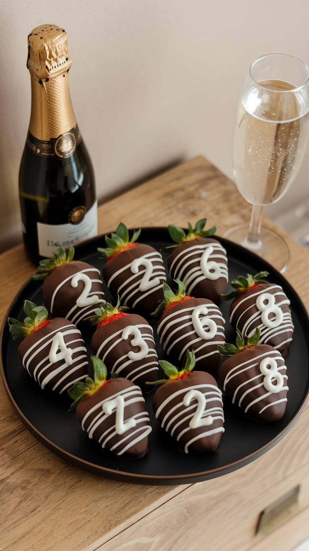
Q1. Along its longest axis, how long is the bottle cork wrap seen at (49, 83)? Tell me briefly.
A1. Looks like 87mm.

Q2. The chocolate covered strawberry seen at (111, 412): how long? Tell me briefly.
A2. Around 78mm long.

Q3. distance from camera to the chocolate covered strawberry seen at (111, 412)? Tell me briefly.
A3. About 515mm from the camera.

